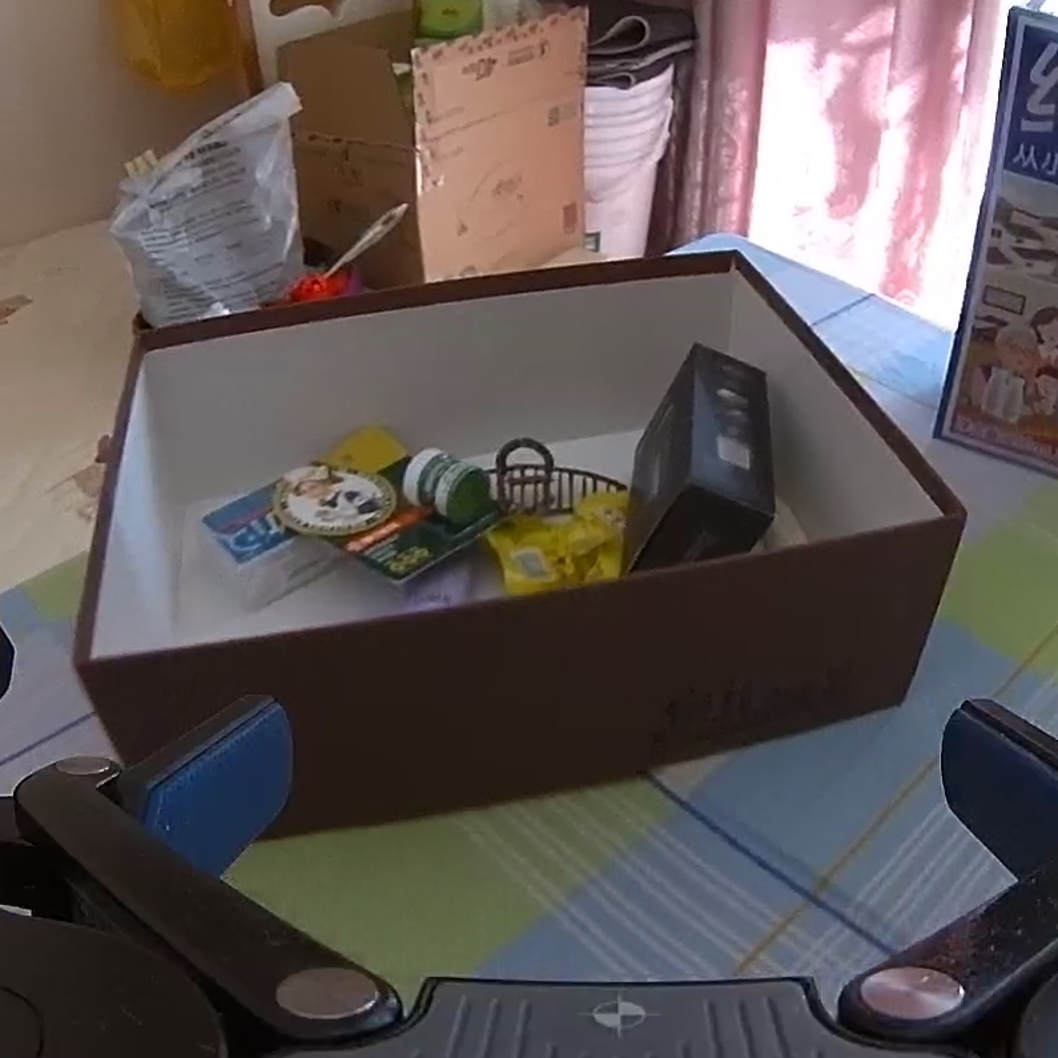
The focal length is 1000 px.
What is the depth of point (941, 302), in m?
1.664
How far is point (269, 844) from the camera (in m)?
0.377
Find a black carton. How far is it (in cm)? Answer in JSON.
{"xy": [708, 461], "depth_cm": 44.4}
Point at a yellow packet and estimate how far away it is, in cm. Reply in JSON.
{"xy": [555, 554], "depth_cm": 50.0}
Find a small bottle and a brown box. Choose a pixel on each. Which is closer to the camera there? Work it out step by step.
Small bottle: at (447, 486), depth ≈ 48.7 cm
Brown box: at (515, 707), depth ≈ 36.6 cm
Comparison: 36.6 < 48.7
Closer: brown box
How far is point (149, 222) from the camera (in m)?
1.149
